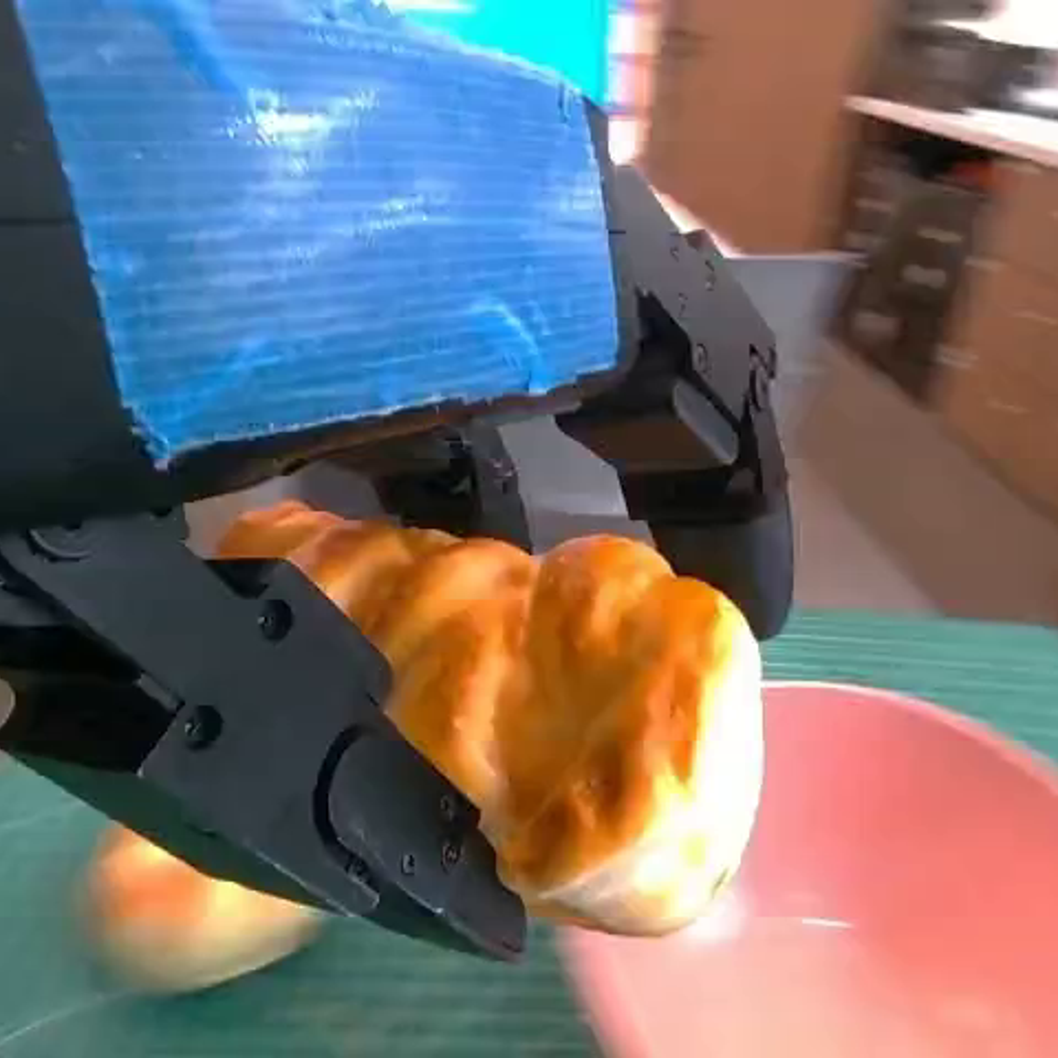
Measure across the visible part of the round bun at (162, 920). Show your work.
Actual size ≈ 6.3 cm
Endpoints: (86, 888), (264, 965)
Size in pixels = √((264 − 86)² + (965 − 888)²) = 194 px
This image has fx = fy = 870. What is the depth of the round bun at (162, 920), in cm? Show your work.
Distance = focal length × actual size ÷ size in pixels = 870 × 6.3 ÷ 194 = 28.3 cm
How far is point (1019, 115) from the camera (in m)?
2.31
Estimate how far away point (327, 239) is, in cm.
6.3
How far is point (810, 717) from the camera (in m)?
0.32
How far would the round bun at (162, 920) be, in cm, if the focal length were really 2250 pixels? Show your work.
Distance = focal length × actual size ÷ size in pixels = 2250 × 6.3 ÷ 194 = 73.1 cm
